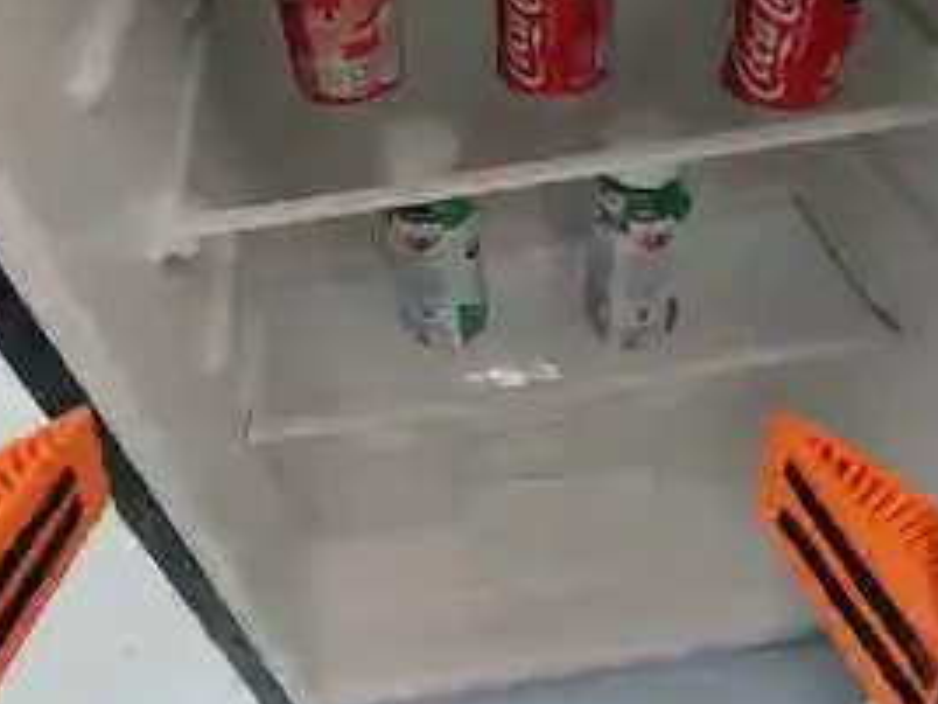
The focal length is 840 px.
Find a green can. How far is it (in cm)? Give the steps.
Position in the image: (439, 267)
Edges: (397, 279), (484, 269)
Size in the image = √((484 - 397)² + (279 - 269)²) = 88 px
Physical size ≈ 5.2 cm
Depth = focal length · physical size / size in the image = 840 · 5.2 / 88 = 49.6 cm
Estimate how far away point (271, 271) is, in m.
0.573
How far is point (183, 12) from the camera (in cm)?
48.0
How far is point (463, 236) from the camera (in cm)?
48.2
